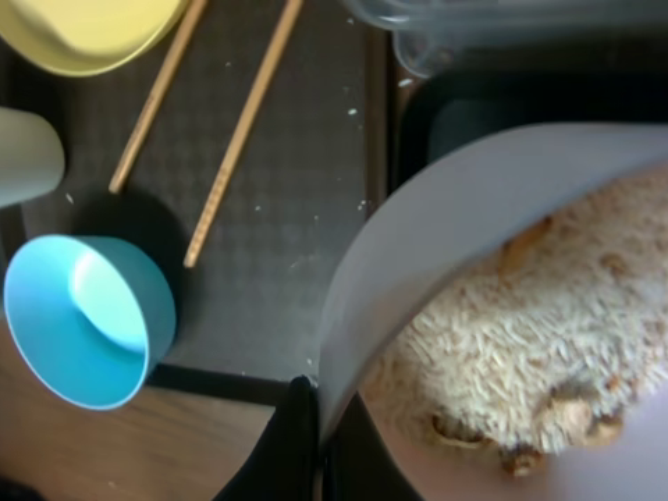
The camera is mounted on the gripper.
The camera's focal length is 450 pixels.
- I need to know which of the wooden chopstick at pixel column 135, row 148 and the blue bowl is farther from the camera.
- The blue bowl is the farther one.
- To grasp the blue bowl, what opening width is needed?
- About 118 millimeters across.
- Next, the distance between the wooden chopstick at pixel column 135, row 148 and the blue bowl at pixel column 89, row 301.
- Straight line: 127 millimeters.
